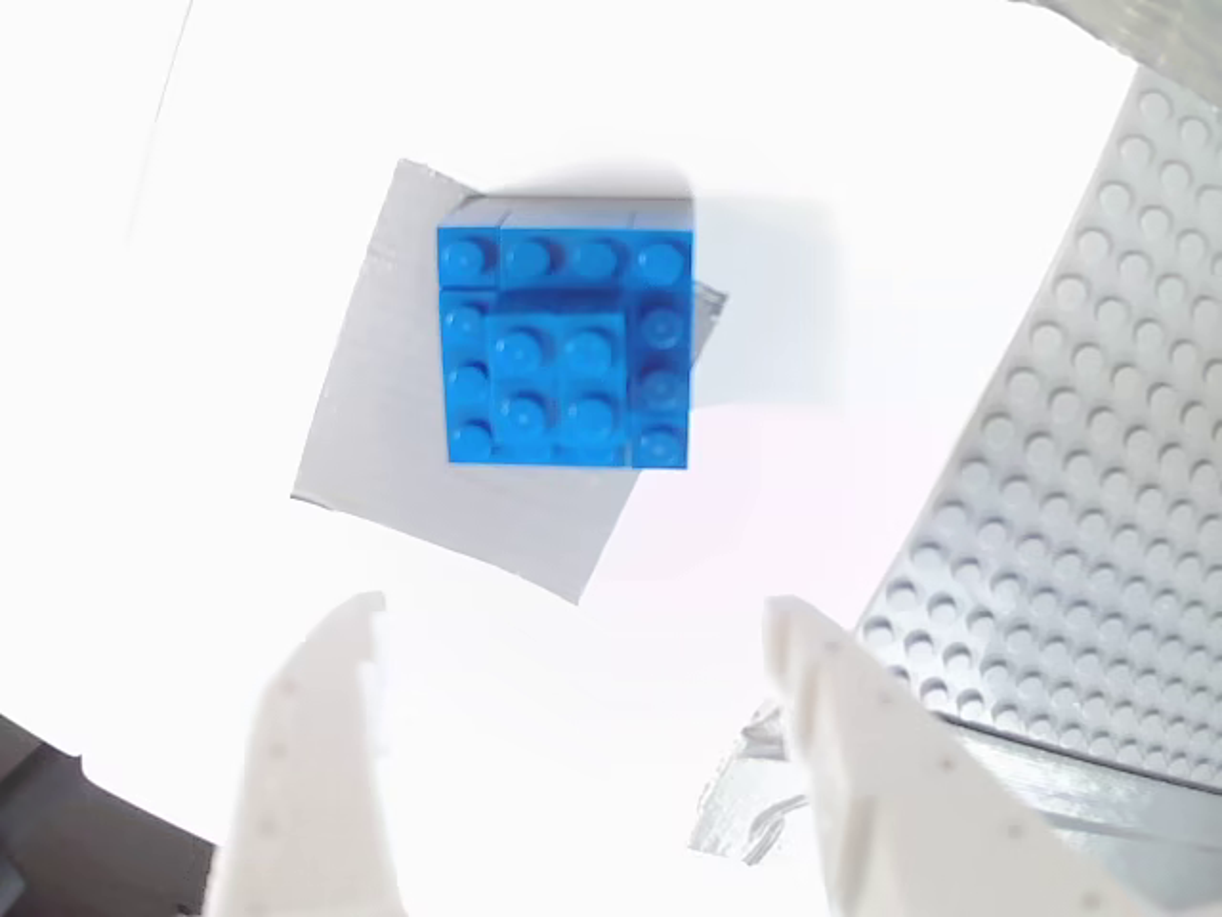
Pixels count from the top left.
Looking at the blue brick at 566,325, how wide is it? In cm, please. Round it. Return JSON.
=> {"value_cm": 3}
